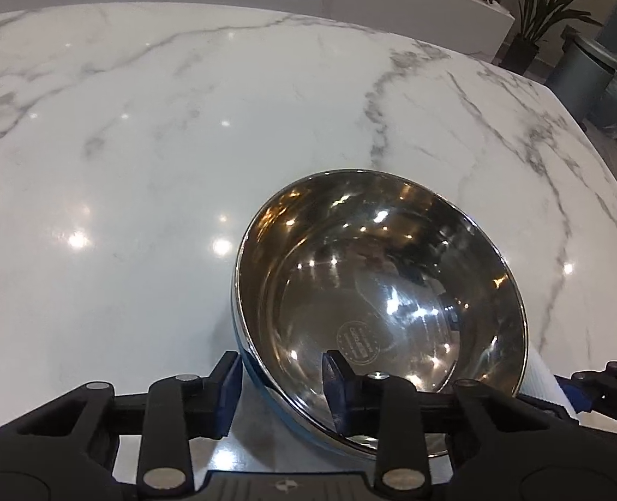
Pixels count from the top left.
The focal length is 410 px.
From the camera, how far is the steel bowl at pixel x=380, y=304 (metres)? Answer: 0.181 m
From the camera, how far is the marble table at pixel x=85, y=162 (metres)? Answer: 0.238 m
From the camera, how far is the spot at x=81, y=310 (metres)? Answer: 0.184 m
From the camera, how far is the bin at pixel x=587, y=74 (metres)? Answer: 1.303 m
From the camera, how far is the spot at x=560, y=118 (metres)? Answer: 0.506 m
From the camera, how far is the spot at x=336, y=321 (metres)? Answer: 0.169 m
The spot at x=496, y=62 — depth (metres)? Answer: 1.543 m
